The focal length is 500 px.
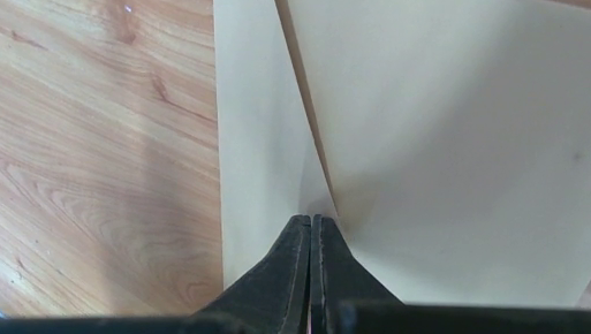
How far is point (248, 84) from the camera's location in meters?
0.141

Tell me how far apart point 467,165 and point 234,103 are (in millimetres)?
69

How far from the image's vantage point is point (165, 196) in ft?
0.632

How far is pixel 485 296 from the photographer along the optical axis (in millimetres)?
133

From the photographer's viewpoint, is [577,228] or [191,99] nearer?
[577,228]

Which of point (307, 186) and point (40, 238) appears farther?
point (40, 238)

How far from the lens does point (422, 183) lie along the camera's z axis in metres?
0.126

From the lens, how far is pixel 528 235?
11.7 centimetres

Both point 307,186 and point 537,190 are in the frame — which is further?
point 307,186

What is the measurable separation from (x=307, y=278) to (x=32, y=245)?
0.246m

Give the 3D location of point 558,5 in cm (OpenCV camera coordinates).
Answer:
(5.0, -3.1, 9.3)

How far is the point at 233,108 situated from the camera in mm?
149

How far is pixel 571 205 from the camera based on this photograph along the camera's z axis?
0.357 ft

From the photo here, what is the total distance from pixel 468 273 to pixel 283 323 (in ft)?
0.254

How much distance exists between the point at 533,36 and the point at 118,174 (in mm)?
162

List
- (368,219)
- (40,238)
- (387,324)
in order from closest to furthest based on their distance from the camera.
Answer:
(387,324) → (368,219) → (40,238)

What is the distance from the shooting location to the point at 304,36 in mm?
125

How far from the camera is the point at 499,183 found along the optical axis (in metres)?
0.115

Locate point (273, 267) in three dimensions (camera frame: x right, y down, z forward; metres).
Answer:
(-0.004, 0.020, 0.100)

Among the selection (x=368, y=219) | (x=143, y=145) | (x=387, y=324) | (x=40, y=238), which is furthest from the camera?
(x=40, y=238)

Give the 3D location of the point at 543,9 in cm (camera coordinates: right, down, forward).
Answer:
(4.8, -3.1, 9.5)

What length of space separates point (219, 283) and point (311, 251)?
0.329 ft
